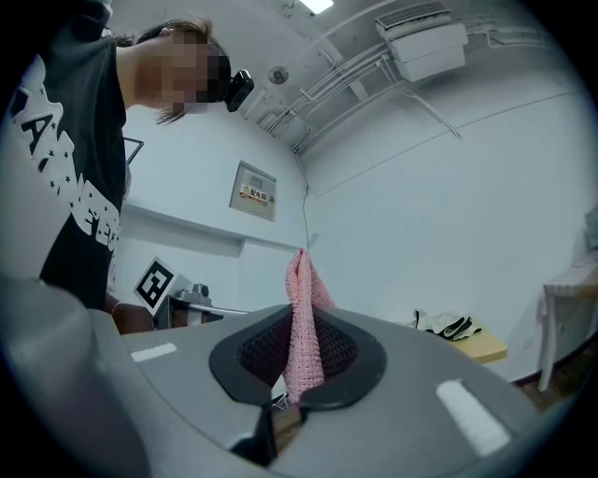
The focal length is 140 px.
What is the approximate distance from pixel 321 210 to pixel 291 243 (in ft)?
1.744

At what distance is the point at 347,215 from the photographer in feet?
4.409

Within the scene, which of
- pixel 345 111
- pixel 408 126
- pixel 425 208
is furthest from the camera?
pixel 345 111

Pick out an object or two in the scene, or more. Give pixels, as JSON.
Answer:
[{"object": "cloth", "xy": [302, 321]}, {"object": "umbrella", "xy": [447, 325]}]

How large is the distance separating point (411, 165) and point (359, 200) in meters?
0.575

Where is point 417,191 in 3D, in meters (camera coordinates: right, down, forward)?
(0.930, -0.355, 0.906)

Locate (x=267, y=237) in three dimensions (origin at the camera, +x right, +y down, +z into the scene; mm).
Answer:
(-286, 12, 1196)

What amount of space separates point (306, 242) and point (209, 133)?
1489mm

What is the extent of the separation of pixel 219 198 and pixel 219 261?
0.483m

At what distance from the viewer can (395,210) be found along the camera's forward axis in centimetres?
101.6

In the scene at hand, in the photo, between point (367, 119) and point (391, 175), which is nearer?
point (391, 175)

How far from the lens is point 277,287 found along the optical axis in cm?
119.0

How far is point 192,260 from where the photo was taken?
0.820m

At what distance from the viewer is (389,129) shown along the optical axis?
1.137 m

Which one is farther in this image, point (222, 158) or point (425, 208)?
point (222, 158)

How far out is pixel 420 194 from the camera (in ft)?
2.895

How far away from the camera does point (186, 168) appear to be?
0.820 m

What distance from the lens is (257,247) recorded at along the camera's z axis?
45.35 inches
